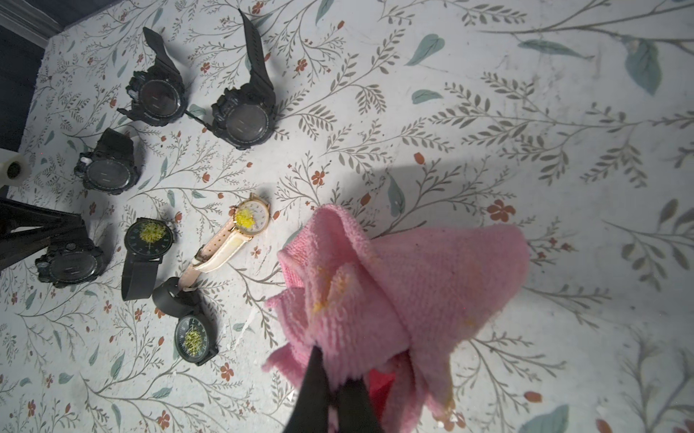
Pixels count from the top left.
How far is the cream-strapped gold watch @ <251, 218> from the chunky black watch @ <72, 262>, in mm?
Straight-line distance, the cream-strapped gold watch @ <251, 218> to the chunky black watch @ <72, 262>: 236mm.
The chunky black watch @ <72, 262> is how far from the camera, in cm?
The distance between the lens and the chunky black watch @ <72, 262> is 27.5cm.
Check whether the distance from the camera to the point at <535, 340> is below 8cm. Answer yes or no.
no
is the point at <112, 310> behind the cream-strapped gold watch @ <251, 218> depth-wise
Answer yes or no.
yes
